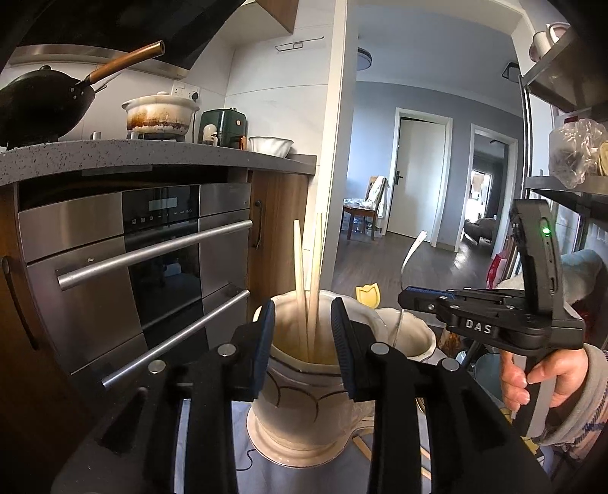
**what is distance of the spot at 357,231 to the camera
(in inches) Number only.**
132.4

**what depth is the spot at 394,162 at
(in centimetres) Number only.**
319.4

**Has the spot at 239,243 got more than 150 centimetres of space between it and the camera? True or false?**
false

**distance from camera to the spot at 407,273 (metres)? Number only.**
2.094

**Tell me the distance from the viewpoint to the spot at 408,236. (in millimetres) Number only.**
3554

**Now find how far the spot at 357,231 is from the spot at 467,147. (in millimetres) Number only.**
2258

